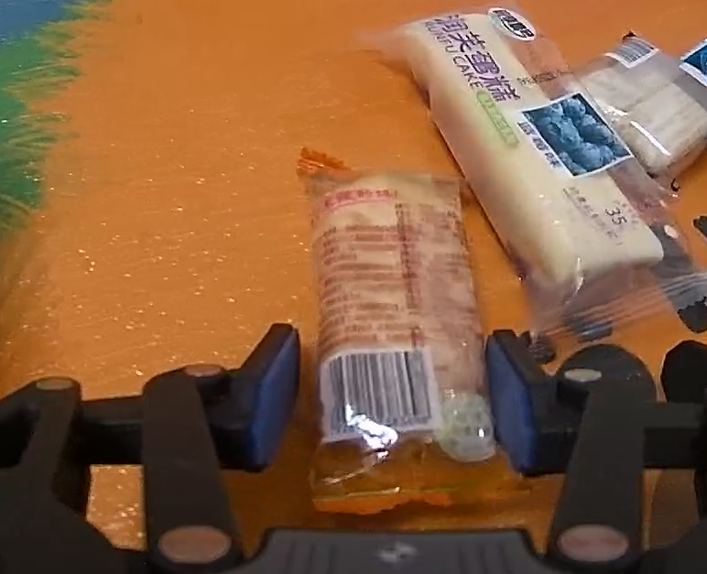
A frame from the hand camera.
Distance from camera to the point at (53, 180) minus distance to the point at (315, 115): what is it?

-34 millimetres

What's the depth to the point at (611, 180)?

191 millimetres

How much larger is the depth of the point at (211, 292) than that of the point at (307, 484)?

30 millimetres

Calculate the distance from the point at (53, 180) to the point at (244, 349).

82 millimetres

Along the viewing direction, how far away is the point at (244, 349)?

177 millimetres

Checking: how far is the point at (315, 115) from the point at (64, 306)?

108 millimetres

